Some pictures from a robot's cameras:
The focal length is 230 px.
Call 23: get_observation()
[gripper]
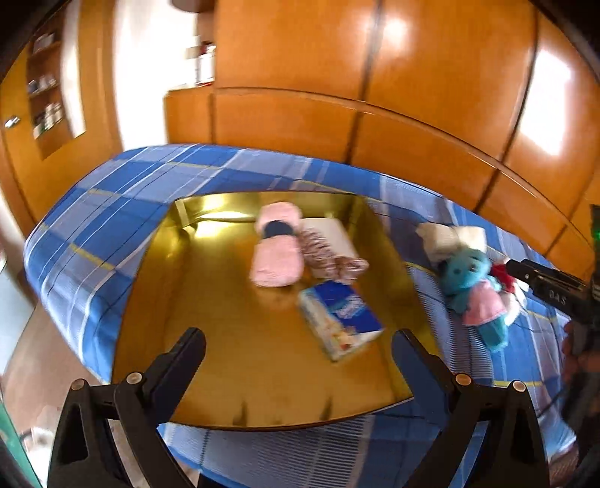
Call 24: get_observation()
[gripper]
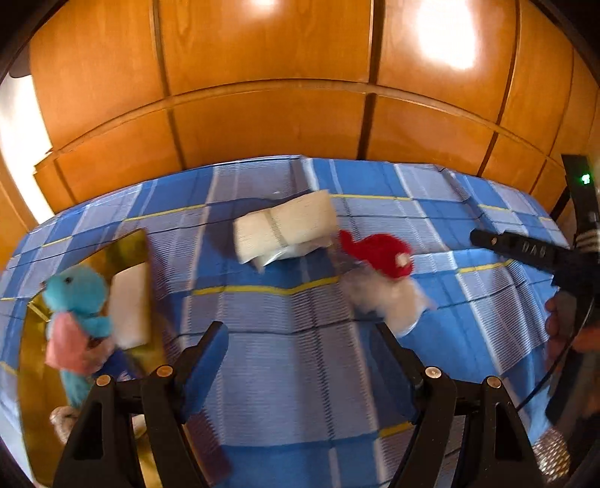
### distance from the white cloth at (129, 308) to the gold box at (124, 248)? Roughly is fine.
about 9 centimeters

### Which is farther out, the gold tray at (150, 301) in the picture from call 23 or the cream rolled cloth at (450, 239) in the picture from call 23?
the cream rolled cloth

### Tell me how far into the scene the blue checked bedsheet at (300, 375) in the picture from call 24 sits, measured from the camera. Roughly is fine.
about 18 centimeters

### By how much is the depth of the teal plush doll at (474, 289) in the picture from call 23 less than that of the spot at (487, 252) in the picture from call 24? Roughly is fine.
5 centimeters

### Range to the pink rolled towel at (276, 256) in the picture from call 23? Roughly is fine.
about 23 centimeters

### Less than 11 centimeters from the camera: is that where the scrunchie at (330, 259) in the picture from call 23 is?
no

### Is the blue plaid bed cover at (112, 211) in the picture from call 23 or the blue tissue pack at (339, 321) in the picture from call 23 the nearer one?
the blue tissue pack

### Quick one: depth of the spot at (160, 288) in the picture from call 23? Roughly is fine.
about 24 centimeters

